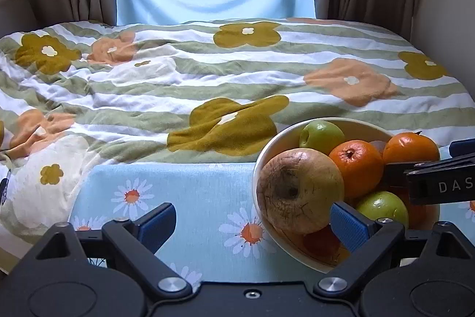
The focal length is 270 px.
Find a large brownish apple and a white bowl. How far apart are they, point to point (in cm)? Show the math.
Large brownish apple: at (300, 183), depth ≈ 20.1 cm
White bowl: at (355, 129), depth ≈ 31.9 cm
Difference in the image plane ≈ 10.2 cm
Depth difference = 31.9 − 20.1 = 11.8 cm
Straight-line distance = √(difference in the image plane² + depth difference²) = √(10.2² + 11.8²) = 15.6 cm
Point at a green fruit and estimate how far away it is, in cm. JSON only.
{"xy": [377, 205], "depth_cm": 21.2}
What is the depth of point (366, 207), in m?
0.22
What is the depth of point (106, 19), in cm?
127.4
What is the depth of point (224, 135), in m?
0.60
